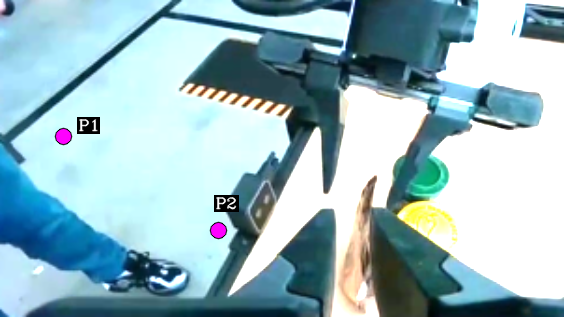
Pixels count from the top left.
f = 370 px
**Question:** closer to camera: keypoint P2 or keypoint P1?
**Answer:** Keypoint P2 is nearer the lens.

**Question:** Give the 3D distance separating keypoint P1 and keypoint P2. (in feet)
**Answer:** I'd say 3.1 feet.

